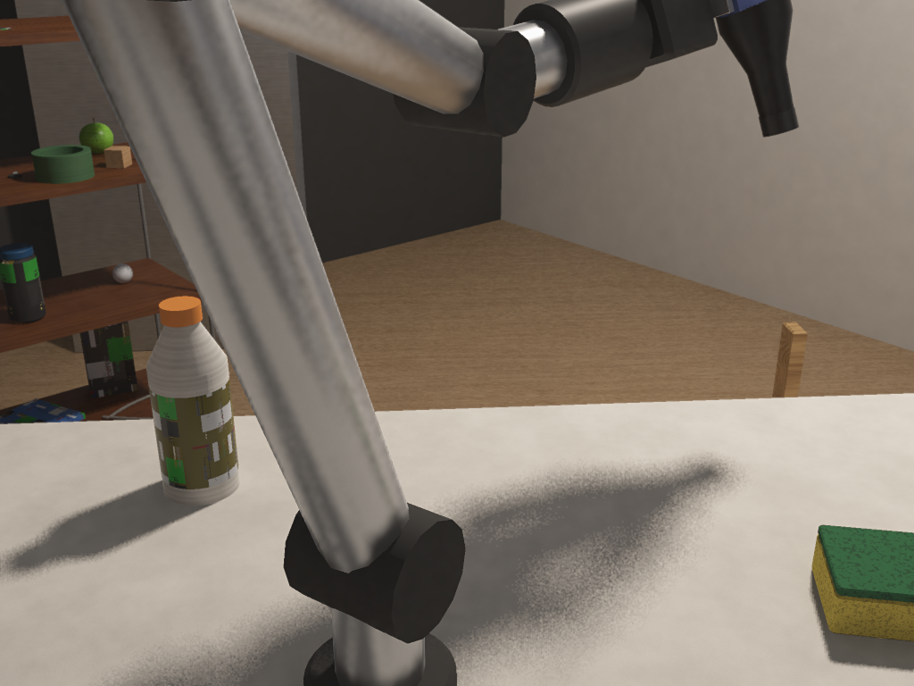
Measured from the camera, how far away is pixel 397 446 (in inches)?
32.97

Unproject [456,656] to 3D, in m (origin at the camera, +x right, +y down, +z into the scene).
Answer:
(0.000, 0.193, 0.597)

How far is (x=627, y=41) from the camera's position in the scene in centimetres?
66.9

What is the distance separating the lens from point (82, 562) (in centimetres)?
68.6

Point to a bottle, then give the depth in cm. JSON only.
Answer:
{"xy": [192, 408], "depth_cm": 71.9}

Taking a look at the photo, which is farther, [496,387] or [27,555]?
[496,387]

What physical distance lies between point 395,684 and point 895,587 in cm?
31.9

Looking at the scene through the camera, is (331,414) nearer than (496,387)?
Yes

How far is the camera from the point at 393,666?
1.670 feet

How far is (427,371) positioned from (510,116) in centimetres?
225.7

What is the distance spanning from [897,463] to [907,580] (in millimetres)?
225

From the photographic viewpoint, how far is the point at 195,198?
33.8 centimetres

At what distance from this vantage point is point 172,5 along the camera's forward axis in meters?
0.298

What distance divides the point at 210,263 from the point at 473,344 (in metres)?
2.691

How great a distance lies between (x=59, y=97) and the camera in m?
2.680

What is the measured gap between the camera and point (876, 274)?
301.9 cm

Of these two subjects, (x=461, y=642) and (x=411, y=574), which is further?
(x=461, y=642)

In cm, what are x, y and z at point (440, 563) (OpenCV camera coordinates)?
(-0.8, 11.3, 49.6)
